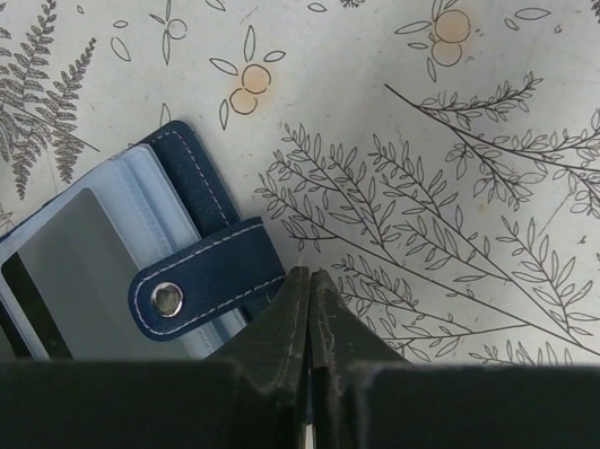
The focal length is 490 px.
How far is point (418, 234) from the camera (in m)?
0.15
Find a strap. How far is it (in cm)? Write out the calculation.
Location: (226, 274)
Edges: (133, 313), (275, 253)
Span in pixels = √((275 − 133)² + (313 − 253)²) = 154 px
True span ≈ 4.3 cm
Distance from the camera = focal length × true span ÷ span in pixels = 490 × 4.3 ÷ 154 = 13.7 cm
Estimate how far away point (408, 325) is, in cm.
14.9
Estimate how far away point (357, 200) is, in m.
0.15
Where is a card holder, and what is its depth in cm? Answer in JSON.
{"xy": [34, 300], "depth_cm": 16.2}
